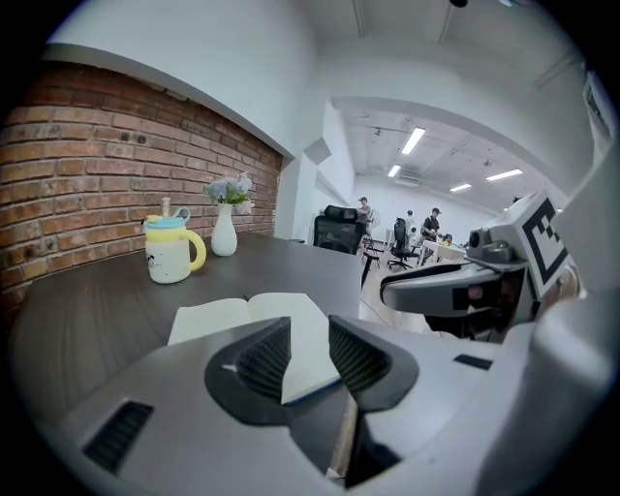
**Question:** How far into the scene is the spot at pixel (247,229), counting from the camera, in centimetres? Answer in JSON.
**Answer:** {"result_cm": 105.7}

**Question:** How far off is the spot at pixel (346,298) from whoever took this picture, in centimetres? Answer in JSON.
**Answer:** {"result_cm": 38.4}

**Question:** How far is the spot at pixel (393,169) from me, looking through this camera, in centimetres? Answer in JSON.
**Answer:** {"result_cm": 425.7}

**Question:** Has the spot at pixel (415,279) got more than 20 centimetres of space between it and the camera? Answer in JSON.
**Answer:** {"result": false}

